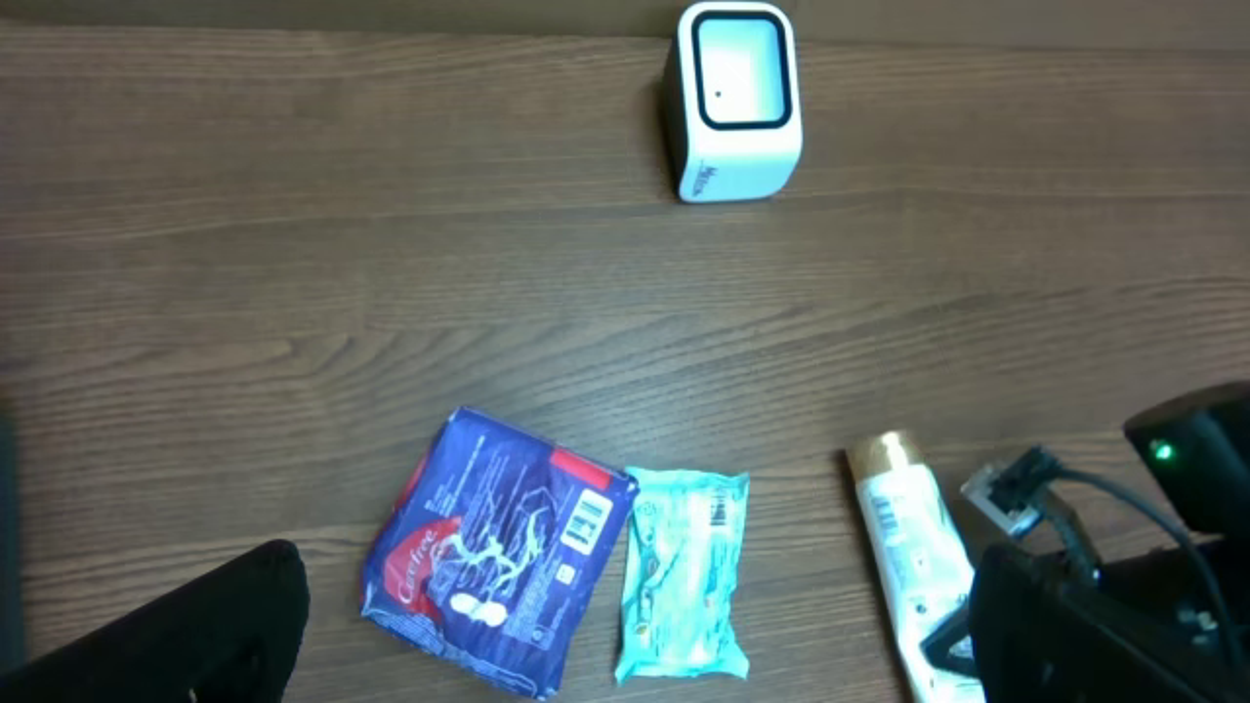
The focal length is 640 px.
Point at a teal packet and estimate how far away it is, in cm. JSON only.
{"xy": [688, 520], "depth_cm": 40.0}
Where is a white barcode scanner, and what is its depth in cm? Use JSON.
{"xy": [731, 71], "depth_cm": 44.9}
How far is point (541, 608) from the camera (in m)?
0.339
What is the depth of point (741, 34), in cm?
44.9
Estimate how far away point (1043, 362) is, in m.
0.518
